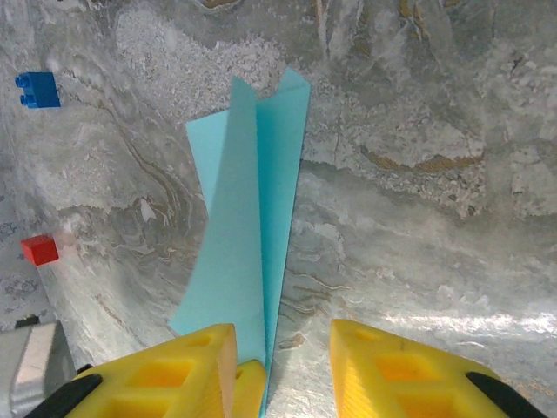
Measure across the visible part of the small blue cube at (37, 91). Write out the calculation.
Real span ≈ 3.1 cm
Endpoints: (36, 73), (38, 107)
Span in the image = √((38 - 36)² + (107 - 73)²) = 34 px
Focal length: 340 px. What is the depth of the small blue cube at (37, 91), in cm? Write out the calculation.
Distance from the camera = focal length × real span / span in the image = 340 × 3.1 / 34 = 31.0 cm
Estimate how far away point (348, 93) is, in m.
0.123
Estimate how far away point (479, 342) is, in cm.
11.6
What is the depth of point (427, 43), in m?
0.102
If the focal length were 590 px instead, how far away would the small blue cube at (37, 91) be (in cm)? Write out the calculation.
Distance from the camera = focal length × real span / span in the image = 590 × 3.1 / 34 = 53.8 cm
